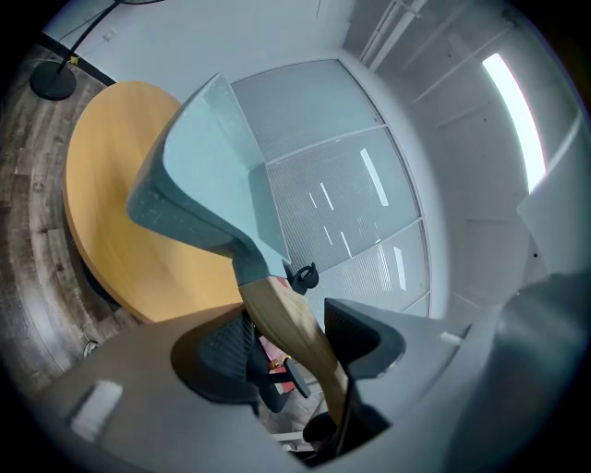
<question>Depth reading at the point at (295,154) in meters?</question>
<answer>1.12 m</answer>
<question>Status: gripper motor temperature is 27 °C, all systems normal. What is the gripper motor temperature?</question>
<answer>The gripper motor temperature is 27 °C.</answer>
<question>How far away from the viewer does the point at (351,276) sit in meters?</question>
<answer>1.28 m</answer>
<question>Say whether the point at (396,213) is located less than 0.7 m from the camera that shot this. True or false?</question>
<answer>False</answer>
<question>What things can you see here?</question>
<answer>Dustpan-like tool, gripper, round table, glass panels, ceiling light, black round base</answer>
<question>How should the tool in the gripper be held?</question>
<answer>Firmly, by its wooden handle</answer>
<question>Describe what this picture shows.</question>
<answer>A gripper holds a pale blue scoop-like tool with a wooden handle in a room with a wooden table and large glass panels.</answer>
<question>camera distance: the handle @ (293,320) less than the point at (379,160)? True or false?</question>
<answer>True</answer>
